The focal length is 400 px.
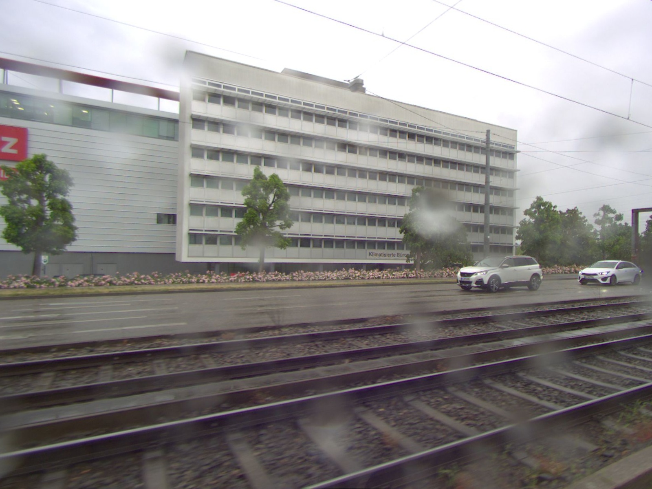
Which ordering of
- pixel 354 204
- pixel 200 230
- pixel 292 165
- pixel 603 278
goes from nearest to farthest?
pixel 603 278, pixel 200 230, pixel 292 165, pixel 354 204

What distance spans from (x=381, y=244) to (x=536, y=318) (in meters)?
52.6

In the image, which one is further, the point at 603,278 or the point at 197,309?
the point at 603,278

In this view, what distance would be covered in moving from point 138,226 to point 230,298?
184 ft

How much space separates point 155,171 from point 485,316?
63565 mm

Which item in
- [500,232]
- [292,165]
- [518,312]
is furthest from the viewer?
[500,232]

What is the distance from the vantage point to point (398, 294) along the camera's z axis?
14.3 m

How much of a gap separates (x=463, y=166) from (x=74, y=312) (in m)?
67.5

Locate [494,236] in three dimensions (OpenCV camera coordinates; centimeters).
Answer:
(3116, -138, 7240)

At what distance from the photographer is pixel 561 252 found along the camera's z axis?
56.4 metres

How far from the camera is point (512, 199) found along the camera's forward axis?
74.6 meters

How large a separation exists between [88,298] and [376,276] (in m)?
14.2

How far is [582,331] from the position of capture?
7.37 meters

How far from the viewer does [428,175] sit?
216 feet

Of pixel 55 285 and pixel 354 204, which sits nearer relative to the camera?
pixel 55 285

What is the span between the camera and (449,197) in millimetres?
67434

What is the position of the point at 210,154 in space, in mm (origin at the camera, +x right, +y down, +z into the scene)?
(-14338, -10791, 51231)

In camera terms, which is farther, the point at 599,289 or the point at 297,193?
the point at 297,193

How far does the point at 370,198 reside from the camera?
61009 millimetres

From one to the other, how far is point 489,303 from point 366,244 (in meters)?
49.2

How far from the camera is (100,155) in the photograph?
6108 cm

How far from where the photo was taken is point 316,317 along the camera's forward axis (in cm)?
898

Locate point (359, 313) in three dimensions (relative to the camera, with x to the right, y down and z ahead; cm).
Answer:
(81, 159, 951)
